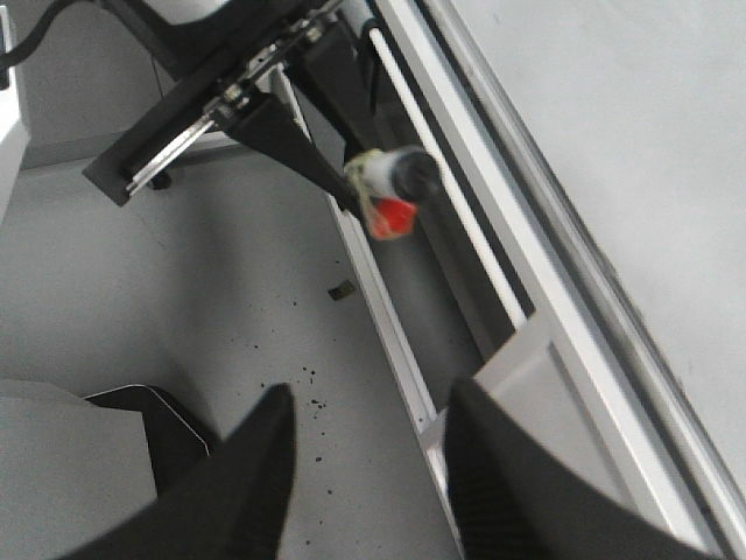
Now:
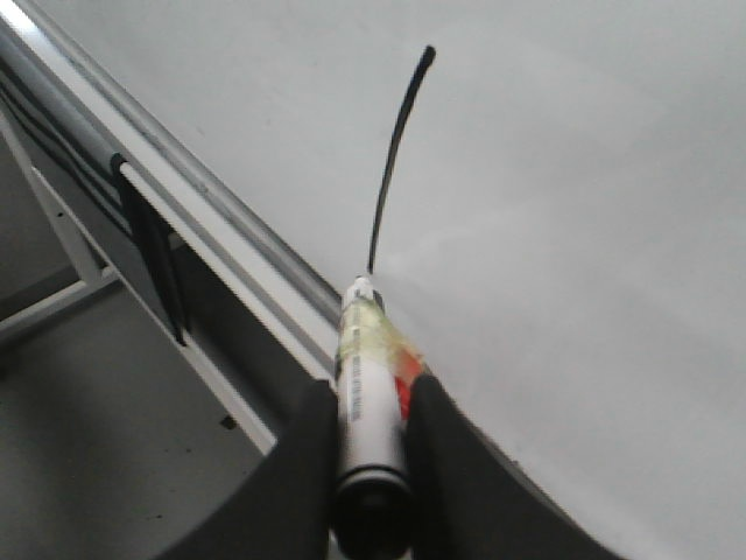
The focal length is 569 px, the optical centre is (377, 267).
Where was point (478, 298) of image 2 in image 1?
[732, 231]
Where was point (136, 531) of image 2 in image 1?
[237, 350]
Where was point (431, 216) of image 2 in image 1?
[725, 150]
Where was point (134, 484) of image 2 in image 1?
[245, 313]
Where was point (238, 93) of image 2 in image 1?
out of view
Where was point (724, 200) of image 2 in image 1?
out of view
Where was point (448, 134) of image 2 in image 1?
out of view
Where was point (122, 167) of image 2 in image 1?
[372, 31]
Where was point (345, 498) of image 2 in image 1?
on the gripper
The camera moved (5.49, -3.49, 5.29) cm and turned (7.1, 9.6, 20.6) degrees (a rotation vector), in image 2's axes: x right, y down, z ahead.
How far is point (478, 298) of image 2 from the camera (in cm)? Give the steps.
In image 1: (732, 231)
Lens distortion: small
Without the rotation = (732, 231) rotated by (-7.1, -9.6, -20.6) degrees = (590, 205)
Shift in x = 590 − 478 = 112 px
Pixels from centre = 590 − 377 = 213 px
Depth = (focal length × move right − pixels from centre × move ahead) / shift = (569 × 5.49 − 213 × 5.29) / 112 = (3123.81 − 1126.77) / 112 = 1997.04 / 112 = 17.8 cm
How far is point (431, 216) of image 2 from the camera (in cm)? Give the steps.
In image 1: (725, 150)
Lens distortion: small
Without the rotation = (725, 150) rotated by (-7.1, -9.6, -20.6) degrees = (556, 140)
Shift in x = 556 − 431 = 125 px
Pixels from centre = 556 − 377 = 179 px
Depth = (focal length × move right − pixels from centre × move ahead) / shift = (569 × 5.49 − 179 × 5.29) / 125 = (3123.81 − 946.91) / 125 = 2176.9 / 125 = 17.4 cm
